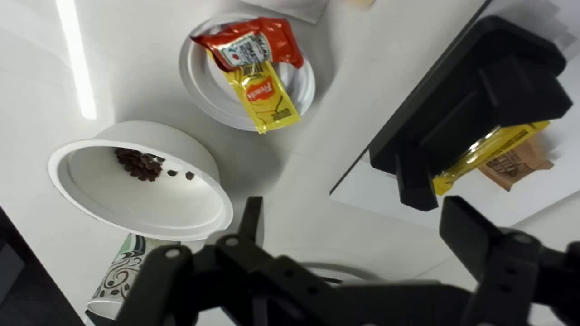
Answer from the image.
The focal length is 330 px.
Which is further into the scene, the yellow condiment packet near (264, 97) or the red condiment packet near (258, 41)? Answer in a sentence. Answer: Ranking the yellow condiment packet near (264, 97) and the red condiment packet near (258, 41) by depth, the farther comes out as the yellow condiment packet.
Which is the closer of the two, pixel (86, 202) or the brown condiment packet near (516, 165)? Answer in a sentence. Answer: Between pixel (86, 202) and the brown condiment packet near (516, 165), the one that comes first in depth is the brown condiment packet near (516, 165).
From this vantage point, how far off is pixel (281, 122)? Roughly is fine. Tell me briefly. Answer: The range from the camera to pixel (281, 122) is 25 centimetres.
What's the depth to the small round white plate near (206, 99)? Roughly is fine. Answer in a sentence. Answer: Measured from the camera, the small round white plate near (206, 99) is 25 centimetres away.
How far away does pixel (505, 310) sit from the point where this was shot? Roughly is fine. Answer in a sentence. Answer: In this image, the depth of pixel (505, 310) is roughly 7 centimetres.
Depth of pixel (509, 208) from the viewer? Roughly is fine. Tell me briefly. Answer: The z-distance from the camera to pixel (509, 208) is 34 centimetres.
